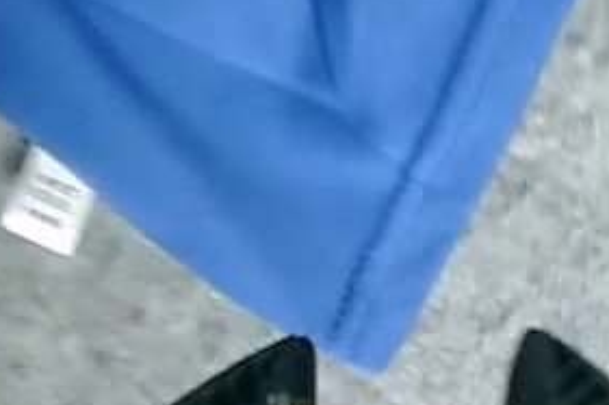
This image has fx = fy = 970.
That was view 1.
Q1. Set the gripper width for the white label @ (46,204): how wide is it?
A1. 0.6 inches.

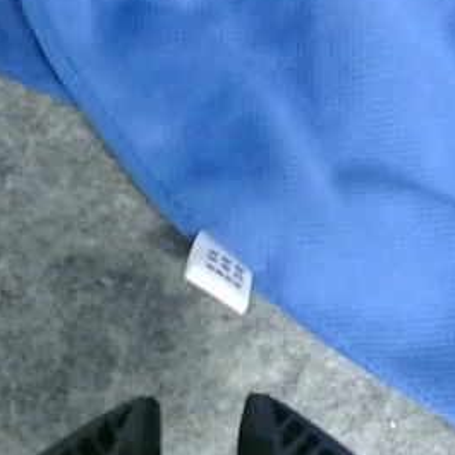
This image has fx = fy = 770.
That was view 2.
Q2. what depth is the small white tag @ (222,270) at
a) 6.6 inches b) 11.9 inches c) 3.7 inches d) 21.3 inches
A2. a) 6.6 inches

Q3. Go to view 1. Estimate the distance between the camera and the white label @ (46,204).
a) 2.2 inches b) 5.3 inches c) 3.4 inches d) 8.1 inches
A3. d) 8.1 inches

